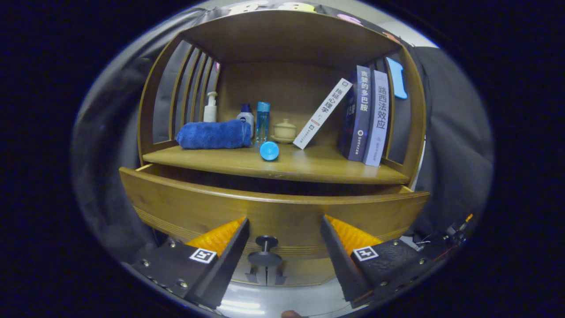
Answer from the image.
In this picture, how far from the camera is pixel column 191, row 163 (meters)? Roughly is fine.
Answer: 0.19
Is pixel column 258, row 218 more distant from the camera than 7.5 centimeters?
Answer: yes
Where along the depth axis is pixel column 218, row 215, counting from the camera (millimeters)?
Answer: 132
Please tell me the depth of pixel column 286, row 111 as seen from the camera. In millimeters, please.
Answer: 503
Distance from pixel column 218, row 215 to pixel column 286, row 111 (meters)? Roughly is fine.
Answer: 0.48
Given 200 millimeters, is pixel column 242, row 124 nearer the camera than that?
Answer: no
